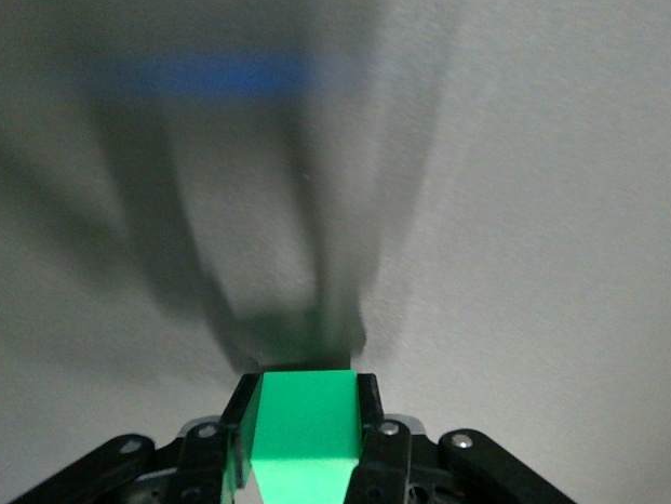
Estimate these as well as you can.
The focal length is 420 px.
From this vantage point, how far off is point (435, 385)? No need to be exact. Reply in plain English.
Point (435, 385) sits about 169 mm away.
Need depth of point (284, 465) from the camera. No need to be exact. Reply in plain English.
About 124 mm from the camera.
For this image, determine the depth of point (253, 78). No need to be exact. Reply in plain English.
I'd estimate 98 mm.
Can you tell how far point (284, 469) is from the camera? No need to be exact. Reply in plain English.
Point (284, 469) sits about 126 mm away.
Judge whether point (198, 50) lies more than 200 mm away from the camera.
No.
Using depth, how far is point (284, 465) from point (302, 89)? No need to be exact. Reply in plain English.
They're about 106 mm apart.
What's the range from the camera to point (302, 89)? No need to be exact. Reply in plain English.
Around 100 mm.
depth of point (480, 344)
No need to be exact. Reply in plain English.
Point (480, 344) sits about 157 mm away.
